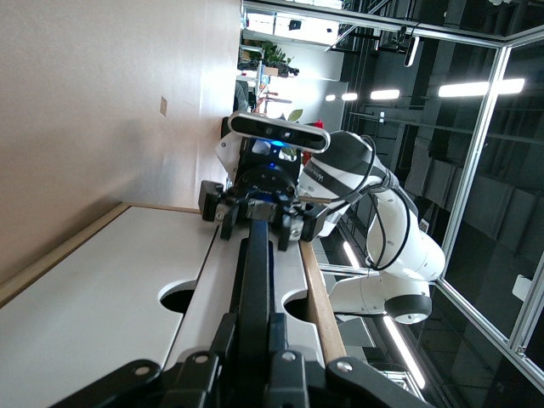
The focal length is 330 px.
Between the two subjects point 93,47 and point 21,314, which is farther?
point 93,47

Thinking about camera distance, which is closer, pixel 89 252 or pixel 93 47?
pixel 89 252

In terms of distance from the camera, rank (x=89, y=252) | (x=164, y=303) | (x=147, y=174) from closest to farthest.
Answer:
(x=164, y=303) < (x=89, y=252) < (x=147, y=174)

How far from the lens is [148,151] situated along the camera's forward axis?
0.44m

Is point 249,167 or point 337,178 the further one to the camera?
point 337,178

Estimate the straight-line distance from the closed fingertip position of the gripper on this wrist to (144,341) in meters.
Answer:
0.06

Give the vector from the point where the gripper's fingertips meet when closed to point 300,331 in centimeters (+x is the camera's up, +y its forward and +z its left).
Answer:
(-1.0, 2.8, -2.5)

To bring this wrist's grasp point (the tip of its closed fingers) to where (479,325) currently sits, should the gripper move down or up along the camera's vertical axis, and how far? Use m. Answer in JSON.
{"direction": "down", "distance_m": 0.425}

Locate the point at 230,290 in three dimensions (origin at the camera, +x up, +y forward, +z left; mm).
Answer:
(-57, 229, 31)

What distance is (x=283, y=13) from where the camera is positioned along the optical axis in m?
1.38

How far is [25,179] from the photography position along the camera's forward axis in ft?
0.69

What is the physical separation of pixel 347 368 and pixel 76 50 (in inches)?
11.30

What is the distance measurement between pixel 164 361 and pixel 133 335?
26 mm

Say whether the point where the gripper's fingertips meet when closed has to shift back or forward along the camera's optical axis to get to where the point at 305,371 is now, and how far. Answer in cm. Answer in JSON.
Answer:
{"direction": "back", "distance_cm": 5.5}

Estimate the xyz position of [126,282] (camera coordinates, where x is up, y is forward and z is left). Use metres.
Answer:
(-0.051, 0.222, 0.101)

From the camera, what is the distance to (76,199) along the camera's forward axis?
275 mm

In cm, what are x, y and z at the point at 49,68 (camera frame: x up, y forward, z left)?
(9.5, 22.4, 15.4)

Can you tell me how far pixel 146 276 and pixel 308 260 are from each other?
0.429 ft

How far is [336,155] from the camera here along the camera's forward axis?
1.604ft

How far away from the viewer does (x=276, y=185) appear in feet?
1.07

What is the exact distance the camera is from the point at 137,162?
16.04 inches

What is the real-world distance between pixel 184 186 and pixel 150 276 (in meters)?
0.48

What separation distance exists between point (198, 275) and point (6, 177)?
0.438ft

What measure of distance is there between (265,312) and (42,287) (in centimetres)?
15.3

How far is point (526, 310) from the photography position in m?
1.15

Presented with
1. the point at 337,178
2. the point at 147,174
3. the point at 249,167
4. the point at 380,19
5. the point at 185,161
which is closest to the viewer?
the point at 249,167

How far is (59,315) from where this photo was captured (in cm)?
18.4
